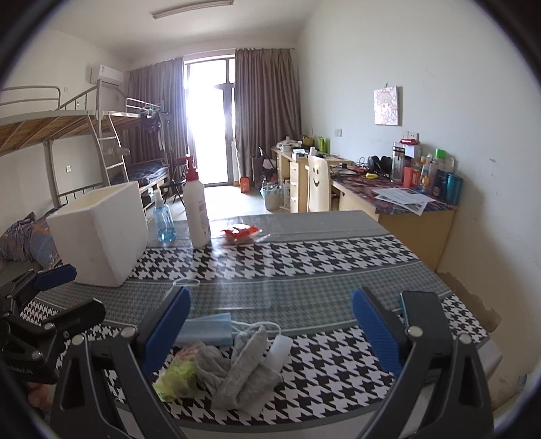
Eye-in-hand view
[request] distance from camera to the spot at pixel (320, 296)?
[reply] 29.9 centimetres
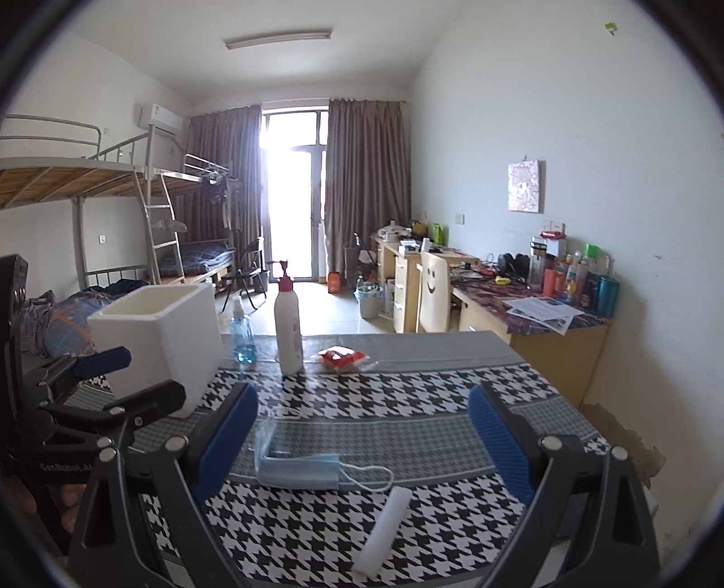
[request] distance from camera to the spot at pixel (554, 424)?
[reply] 31.6 centimetres
